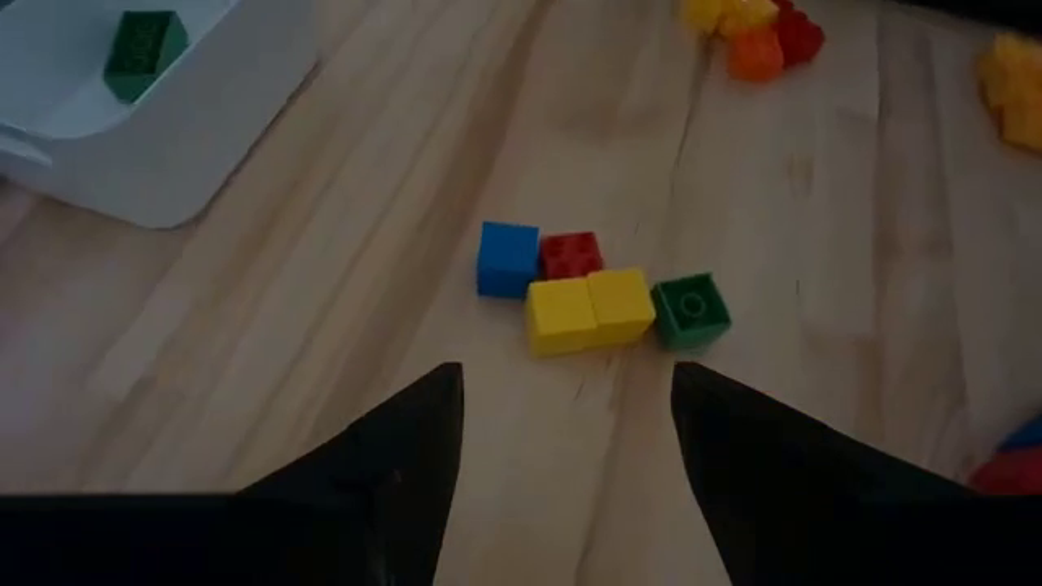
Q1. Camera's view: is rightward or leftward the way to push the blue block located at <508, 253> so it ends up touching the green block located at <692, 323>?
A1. rightward

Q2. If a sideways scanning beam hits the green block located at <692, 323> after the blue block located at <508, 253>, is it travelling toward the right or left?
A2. right

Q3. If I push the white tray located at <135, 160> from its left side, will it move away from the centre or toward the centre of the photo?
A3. toward the centre

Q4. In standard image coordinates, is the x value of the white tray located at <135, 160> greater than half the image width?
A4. no

